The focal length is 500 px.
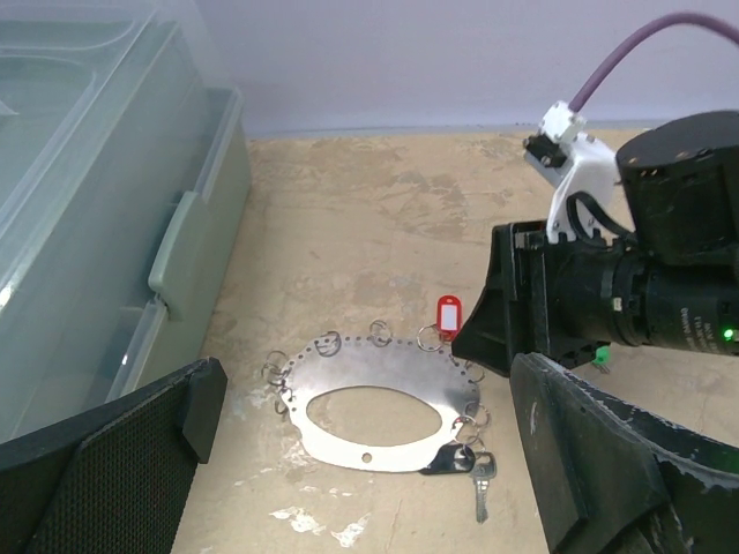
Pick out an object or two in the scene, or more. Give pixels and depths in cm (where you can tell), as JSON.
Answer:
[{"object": "green tag", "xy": [601, 359]}, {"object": "keyring", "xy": [449, 316]}, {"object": "black-tagged key", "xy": [455, 459], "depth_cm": 39.1}]

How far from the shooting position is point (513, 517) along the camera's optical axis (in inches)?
14.36

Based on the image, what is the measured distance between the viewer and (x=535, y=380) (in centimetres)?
12.4

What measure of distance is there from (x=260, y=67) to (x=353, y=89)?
0.115m

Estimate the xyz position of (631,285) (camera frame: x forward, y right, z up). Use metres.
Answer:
(0.261, 0.142, -0.005)

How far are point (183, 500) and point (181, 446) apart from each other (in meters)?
0.013

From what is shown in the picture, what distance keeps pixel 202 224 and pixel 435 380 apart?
234 mm

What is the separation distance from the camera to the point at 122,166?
1.135 ft

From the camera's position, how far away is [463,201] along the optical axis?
1.822 ft

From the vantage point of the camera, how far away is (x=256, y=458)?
40.3 centimetres

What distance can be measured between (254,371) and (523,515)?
0.253 m

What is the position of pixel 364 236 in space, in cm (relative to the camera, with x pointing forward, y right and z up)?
(53.4, -0.5, 4.4)

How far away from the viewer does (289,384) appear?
0.439 meters

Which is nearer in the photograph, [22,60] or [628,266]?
[628,266]

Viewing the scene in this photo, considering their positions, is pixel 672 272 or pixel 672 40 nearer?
pixel 672 272

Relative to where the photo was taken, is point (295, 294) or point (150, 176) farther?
point (295, 294)

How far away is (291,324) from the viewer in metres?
0.474

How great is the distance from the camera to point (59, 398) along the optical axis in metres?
0.291
